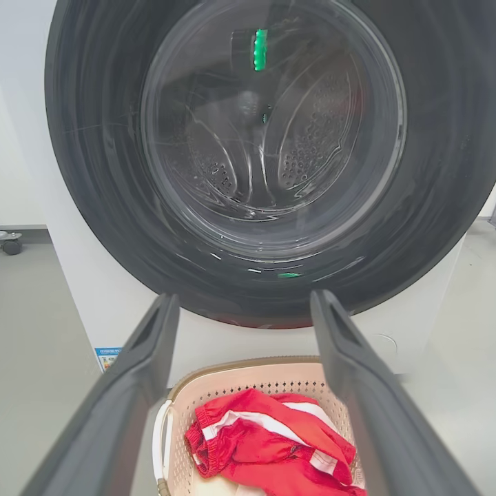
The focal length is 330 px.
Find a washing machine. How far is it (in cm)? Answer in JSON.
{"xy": [264, 136], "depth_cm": 41.9}
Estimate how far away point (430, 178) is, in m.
0.36
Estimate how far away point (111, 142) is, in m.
0.37
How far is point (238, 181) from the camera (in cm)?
45.1
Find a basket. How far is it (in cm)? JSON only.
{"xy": [286, 374], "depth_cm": 50.8}
